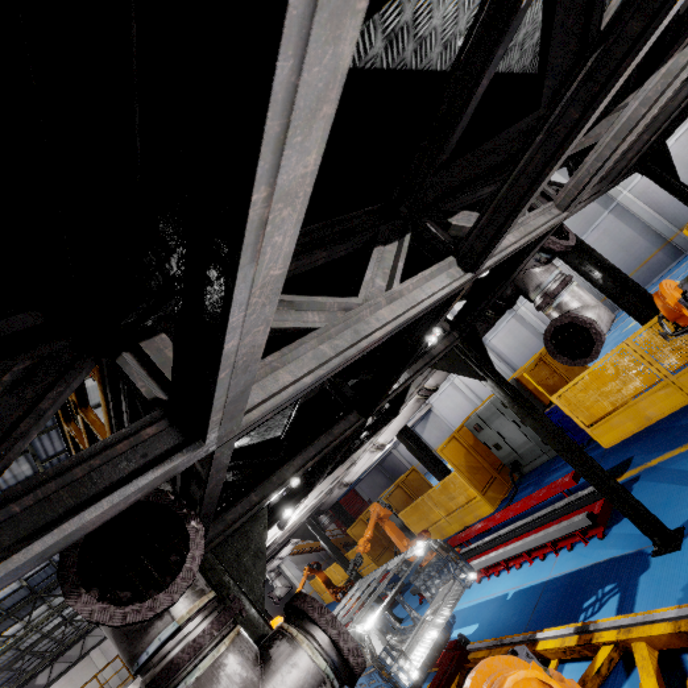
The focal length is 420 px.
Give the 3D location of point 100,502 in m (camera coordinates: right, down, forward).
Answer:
(-0.70, 0.46, 1.25)

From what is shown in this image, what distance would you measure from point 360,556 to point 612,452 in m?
5.51

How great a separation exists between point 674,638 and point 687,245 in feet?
69.9

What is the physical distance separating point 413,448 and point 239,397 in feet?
44.0

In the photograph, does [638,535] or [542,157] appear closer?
[542,157]

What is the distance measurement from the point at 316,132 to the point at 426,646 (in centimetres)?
586

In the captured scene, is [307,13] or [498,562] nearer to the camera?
[307,13]

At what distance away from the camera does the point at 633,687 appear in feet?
11.6

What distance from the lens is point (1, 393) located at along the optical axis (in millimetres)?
1392

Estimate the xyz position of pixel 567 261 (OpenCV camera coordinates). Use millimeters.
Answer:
(4555, -1657, 8401)

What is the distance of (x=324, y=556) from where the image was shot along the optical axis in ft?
117

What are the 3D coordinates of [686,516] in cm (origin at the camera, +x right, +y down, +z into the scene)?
(413, 209, 479)

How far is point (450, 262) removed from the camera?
2.79 m

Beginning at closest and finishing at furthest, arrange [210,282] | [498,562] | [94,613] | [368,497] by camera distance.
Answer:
[210,282] → [94,613] → [498,562] → [368,497]

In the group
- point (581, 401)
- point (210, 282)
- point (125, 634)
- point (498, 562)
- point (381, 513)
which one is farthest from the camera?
point (381, 513)

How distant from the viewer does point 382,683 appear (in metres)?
4.60

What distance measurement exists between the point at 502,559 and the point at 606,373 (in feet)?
13.3

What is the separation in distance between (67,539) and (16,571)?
0.12 meters

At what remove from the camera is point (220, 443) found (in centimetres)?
155

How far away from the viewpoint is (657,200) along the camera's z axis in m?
19.1

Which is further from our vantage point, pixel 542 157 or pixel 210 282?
pixel 542 157

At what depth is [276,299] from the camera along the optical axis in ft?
3.51

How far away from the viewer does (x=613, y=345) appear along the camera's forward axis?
52.9 ft
